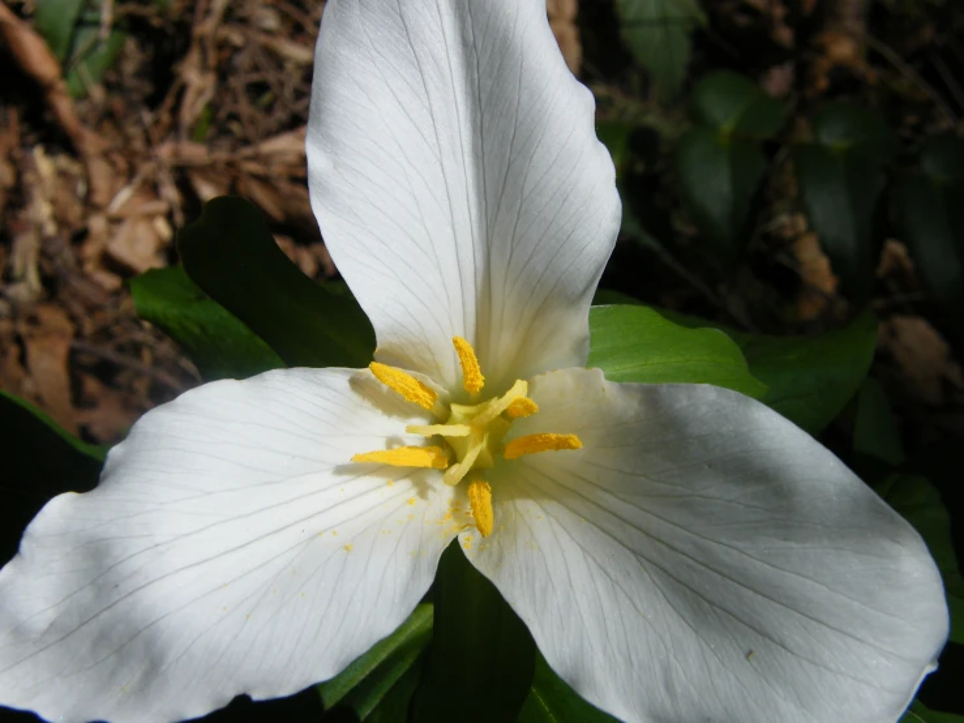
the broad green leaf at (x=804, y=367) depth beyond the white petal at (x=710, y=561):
55 mm
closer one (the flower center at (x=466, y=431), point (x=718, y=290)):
the flower center at (x=466, y=431)
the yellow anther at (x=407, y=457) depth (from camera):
137 mm
